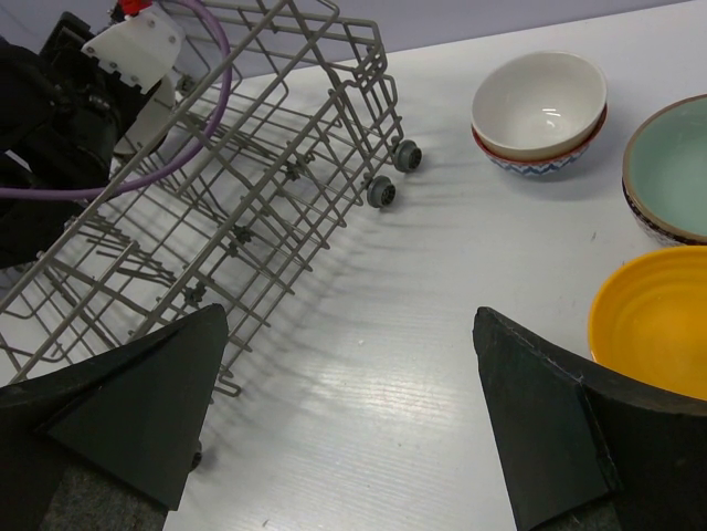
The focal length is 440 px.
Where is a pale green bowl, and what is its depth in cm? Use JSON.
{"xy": [674, 167], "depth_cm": 33.8}
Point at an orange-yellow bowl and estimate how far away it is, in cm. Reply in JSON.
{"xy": [652, 320], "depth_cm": 30.0}
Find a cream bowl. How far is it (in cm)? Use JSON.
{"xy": [540, 101], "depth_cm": 42.7}
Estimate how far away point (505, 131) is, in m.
0.436
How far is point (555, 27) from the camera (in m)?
0.517
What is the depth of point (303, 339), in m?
0.446
